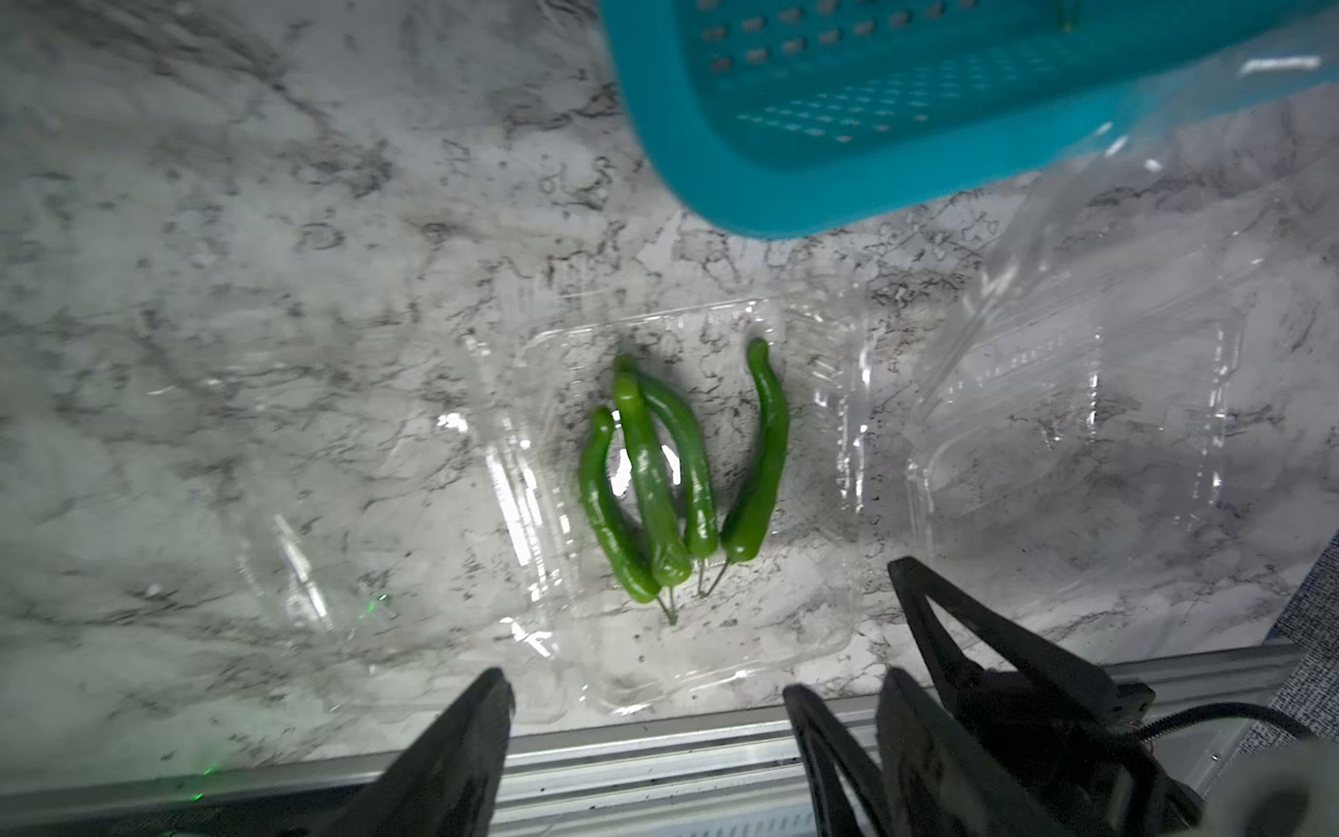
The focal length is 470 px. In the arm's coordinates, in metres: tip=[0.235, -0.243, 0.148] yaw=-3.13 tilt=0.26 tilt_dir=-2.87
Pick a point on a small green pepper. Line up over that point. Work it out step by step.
Small green pepper: at (611, 530)
Where the gripper would land: (608, 426)
Offset right in the image ~ -0.003 m
Offset up in the image ~ -0.048 m
Image right, in the arm's axes = (cos(yaw), sin(yaw)) = (cos(-3.13), sin(-3.13)) = (-1.000, -0.012)
Image up, in the arm's axes = (-sin(yaw), cos(yaw)) = (0.012, -1.000)
Move = offset right * image right + offset up * image up = -0.003 * (-1.000, -0.012) + (-0.048) * (0.012, -1.000) = (0.002, 0.048) m
New position = tip + move = (0.235, -0.243) + (0.002, 0.048) = (0.237, -0.195) m
Length of the move = sqrt(0.002**2 + 0.048**2) = 0.048 m
Lined up to begin with (within 0.02 m)? 0.048 >= 0.02, so no
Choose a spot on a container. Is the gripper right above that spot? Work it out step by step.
Container: at (778, 614)
Where the gripper would land: (608, 426)
Offset right in the image ~ 0.096 m
Offset up in the image ~ -0.131 m
Image right, in the arm's axes = (cos(yaw), sin(yaw)) = (cos(-3.13), sin(-3.13)) = (-1.000, -0.012)
Image up, in the arm's axes = (-sin(yaw), cos(yaw)) = (0.012, -1.000)
Move = offset right * image right + offset up * image up = 0.096 * (-1.000, -0.012) + (-0.131) * (0.012, -1.000) = (-0.098, 0.130) m
New position = tip + move = (0.235, -0.243) + (-0.098, 0.130) = (0.137, -0.113) m
Length of the move = sqrt((-0.098)**2 + 0.130**2) = 0.163 m
Lined up (within 0.02 m)? 0.163 >= 0.02, so no
